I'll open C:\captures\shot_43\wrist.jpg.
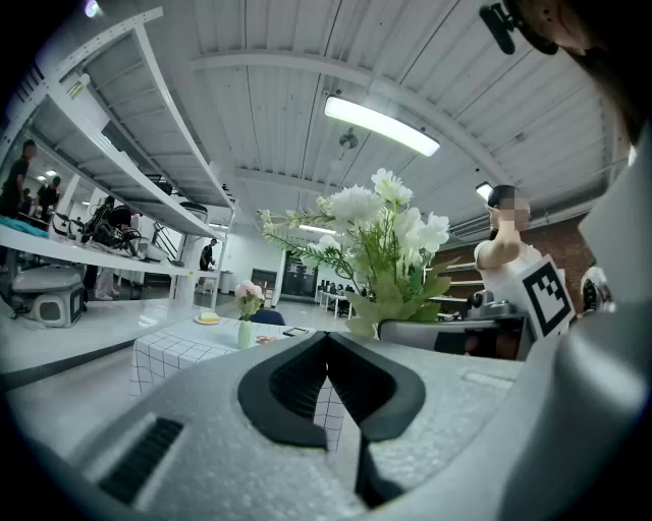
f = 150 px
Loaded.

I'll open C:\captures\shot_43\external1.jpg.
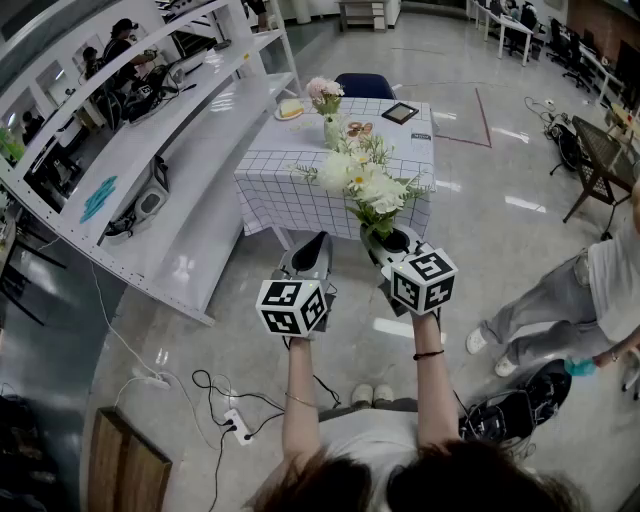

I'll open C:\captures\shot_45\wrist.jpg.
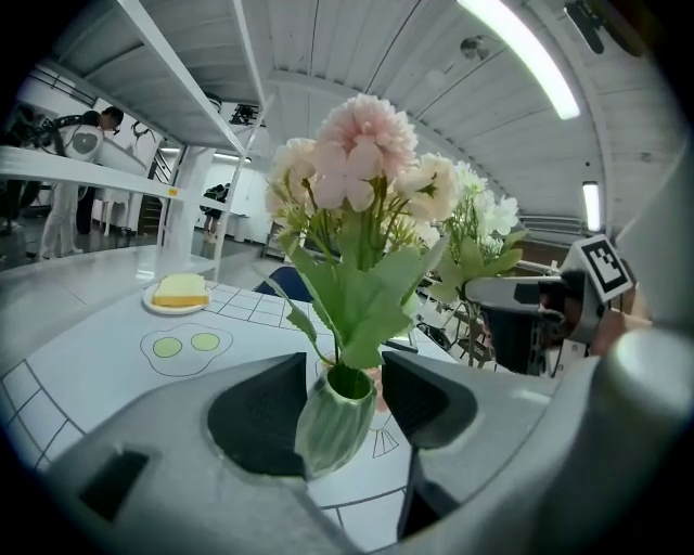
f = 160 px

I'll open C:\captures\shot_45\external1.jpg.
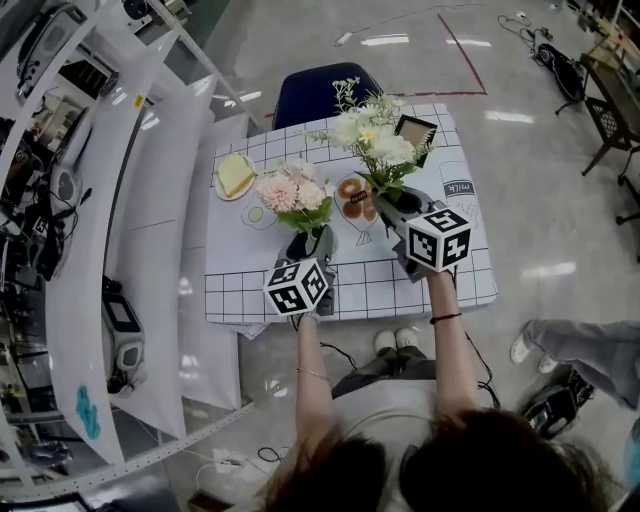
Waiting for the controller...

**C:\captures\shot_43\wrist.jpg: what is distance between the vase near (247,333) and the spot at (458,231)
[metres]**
4.59

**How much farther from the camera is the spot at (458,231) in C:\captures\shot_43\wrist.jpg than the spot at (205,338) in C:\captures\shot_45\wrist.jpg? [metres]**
2.94

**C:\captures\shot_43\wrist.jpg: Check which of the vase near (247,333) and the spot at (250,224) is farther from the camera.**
spot at (250,224)

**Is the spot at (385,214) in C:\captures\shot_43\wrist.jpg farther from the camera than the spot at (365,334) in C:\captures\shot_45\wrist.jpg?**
Yes.

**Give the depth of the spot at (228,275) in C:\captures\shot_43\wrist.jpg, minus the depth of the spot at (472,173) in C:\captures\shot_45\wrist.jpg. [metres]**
4.36

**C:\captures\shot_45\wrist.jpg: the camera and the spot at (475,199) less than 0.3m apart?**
Yes.

